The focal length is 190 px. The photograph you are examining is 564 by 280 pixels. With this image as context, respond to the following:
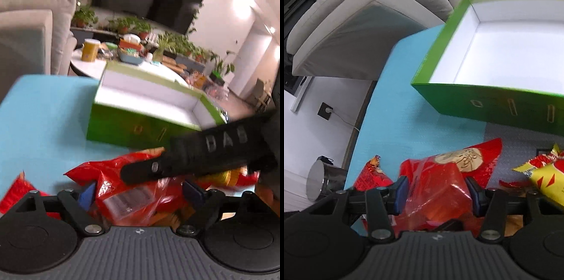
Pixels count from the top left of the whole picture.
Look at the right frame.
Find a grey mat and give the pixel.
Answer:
(522,144)

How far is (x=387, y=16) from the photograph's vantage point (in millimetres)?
332

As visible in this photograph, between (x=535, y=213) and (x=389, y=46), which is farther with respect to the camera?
(x=389, y=46)

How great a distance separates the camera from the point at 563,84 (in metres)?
0.173

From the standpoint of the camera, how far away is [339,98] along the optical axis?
109.2 cm

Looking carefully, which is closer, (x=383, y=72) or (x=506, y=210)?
(x=506, y=210)

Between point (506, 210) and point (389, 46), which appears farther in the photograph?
point (389, 46)

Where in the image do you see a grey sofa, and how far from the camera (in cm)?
(354,27), 35.4 cm

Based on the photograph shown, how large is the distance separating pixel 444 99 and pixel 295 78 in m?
1.093

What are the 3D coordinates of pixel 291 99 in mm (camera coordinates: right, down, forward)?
(-737, -214, 822)

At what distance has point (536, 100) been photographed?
0.442 feet

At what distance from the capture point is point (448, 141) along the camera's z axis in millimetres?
237

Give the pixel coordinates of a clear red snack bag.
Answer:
(447, 180)

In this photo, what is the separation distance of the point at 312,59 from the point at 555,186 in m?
0.659

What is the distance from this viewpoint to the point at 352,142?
1173 mm

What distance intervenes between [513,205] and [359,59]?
2.076 ft

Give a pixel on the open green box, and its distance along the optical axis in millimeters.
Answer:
[522, 110], 158 millimeters

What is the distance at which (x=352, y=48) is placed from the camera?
473 millimetres

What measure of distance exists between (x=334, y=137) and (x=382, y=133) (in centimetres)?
90.7

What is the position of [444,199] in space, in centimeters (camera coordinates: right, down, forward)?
(1.4, 4.1, 12.4)

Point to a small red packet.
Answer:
(371, 175)

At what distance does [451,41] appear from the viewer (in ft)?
0.772
